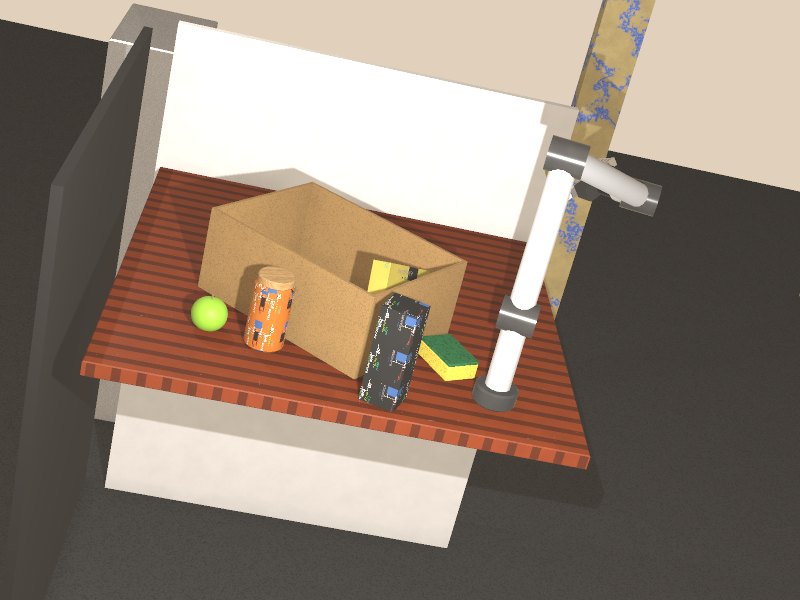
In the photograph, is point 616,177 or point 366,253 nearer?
point 616,177

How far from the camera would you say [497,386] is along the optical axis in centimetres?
242.8

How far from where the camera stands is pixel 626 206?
2.614 m

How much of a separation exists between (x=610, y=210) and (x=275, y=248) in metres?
3.988

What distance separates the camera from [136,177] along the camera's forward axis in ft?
11.271

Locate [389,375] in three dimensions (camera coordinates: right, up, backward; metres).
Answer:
(-0.018, -0.131, -2.325)

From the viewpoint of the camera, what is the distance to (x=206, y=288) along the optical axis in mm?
2594

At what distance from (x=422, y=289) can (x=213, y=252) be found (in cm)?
41.3

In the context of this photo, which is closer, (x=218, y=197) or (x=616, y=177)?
(x=616, y=177)

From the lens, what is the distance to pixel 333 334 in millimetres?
2427

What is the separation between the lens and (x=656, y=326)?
5.196 metres

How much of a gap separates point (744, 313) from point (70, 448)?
10.930ft

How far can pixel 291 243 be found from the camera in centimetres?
279.3

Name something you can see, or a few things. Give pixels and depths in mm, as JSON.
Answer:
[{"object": "box", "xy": [394, 352], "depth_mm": 2306}, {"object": "jar", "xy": [270, 309], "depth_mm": 2389}]

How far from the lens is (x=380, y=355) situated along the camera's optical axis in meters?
2.318

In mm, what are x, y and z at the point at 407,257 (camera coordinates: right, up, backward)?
(15, 85, -2659)

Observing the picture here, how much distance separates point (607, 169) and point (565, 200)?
14.5cm
